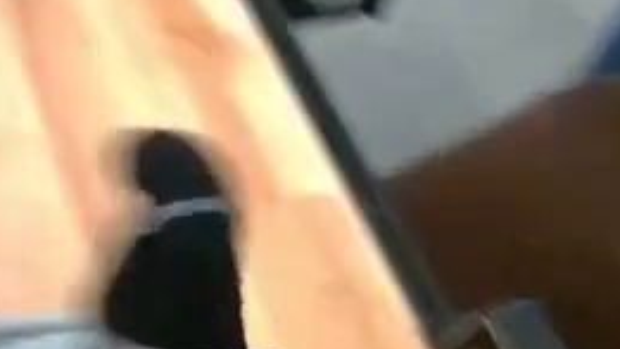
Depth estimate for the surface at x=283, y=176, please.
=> About 42.0 cm
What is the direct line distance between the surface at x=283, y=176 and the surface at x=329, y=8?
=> About 36.4 cm
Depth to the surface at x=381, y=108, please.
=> About 148.0 cm
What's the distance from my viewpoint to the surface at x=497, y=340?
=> About 32.7 cm
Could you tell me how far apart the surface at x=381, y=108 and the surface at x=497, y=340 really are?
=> About 116.9 cm
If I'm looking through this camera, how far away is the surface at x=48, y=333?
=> About 31.7 cm
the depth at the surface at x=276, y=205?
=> About 40.8 cm
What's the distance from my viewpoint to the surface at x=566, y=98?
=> About 66.8 cm
